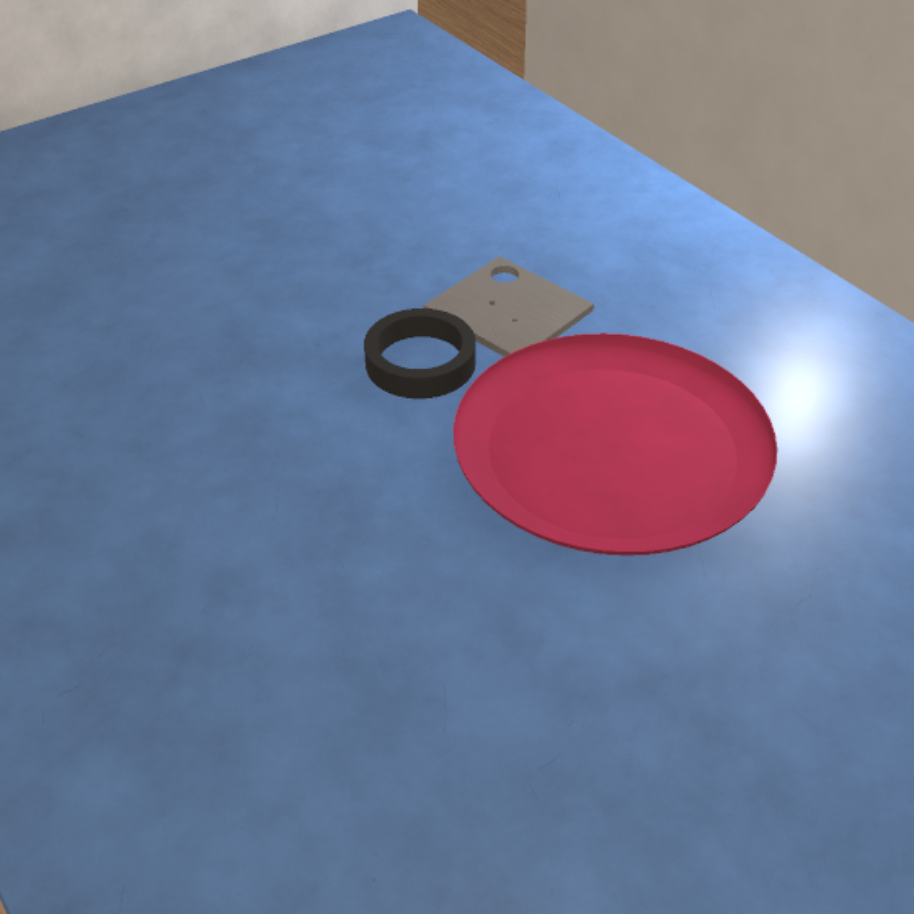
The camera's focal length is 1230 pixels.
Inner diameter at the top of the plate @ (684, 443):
26.0 centimeters
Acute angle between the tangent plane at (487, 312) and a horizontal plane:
2 deg
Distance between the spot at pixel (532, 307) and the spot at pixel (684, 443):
21.9 centimeters
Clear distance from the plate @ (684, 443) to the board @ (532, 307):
1.2 centimeters
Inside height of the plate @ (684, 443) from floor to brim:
1.8 centimeters
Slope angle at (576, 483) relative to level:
0 deg
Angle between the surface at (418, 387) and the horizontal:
90 deg
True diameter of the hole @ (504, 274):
2.8 centimeters
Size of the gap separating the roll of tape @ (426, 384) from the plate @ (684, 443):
2.0 centimeters
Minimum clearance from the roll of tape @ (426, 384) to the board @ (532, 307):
0.7 centimeters
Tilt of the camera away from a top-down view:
46 deg
